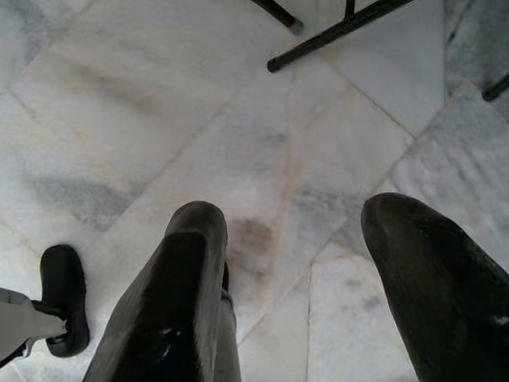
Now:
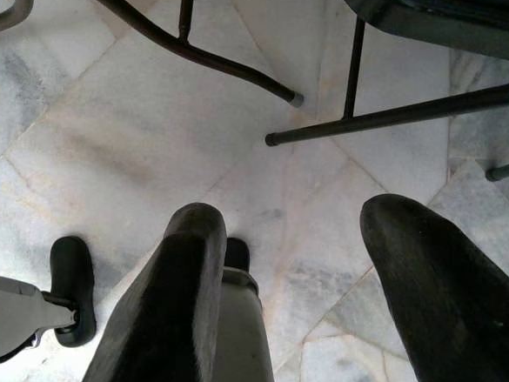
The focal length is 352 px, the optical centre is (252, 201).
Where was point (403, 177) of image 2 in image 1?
[402, 101]
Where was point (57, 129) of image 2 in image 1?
[62, 61]
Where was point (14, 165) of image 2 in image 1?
[19, 98]
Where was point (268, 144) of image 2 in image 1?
[270, 70]
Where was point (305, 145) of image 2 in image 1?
[306, 71]
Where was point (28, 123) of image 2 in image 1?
[32, 57]
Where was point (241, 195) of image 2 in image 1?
[245, 121]
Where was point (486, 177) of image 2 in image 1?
[483, 98]
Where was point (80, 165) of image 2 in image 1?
[85, 96]
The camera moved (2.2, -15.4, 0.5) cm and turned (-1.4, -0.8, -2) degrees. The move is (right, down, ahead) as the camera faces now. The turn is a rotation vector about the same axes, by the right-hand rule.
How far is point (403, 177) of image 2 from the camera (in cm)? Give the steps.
Same point in image 1: (402, 101)
Lens distortion: small
With the camera's turn undone = (402, 101) rotated by (1.4, 0.8, 2) degrees = (413, 96)
Shift in y = 96 - 177 = -81 px
Pixels from centre = 96 - 201 = -105 px
Depth = (focal length × move down - pixels from centre × move ahead) / shift = (352 × (-15.4) - (-105) × 0.5) / (-81) = (-5420.8 - (-52.5)) / (-81) = -5368.3 / (-81) = 66.3 cm
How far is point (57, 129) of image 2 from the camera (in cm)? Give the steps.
Same point in image 1: (62, 61)
Lens distortion: small
With the camera's turn undone = (62, 61) rotated by (1.4, 0.8, 2) degrees = (72, 46)
Shift in y = 46 - 129 = -83 px
Pixels from centre = 46 - 201 = -155 px
Depth = (focal length × move down - pixels from centre × move ahead) / shift = (352 × (-15.4) - (-155) × 0.5) / (-83) = (-5420.8 - (-77.5)) / (-83) = -5343.3 / (-83) = 64.4 cm
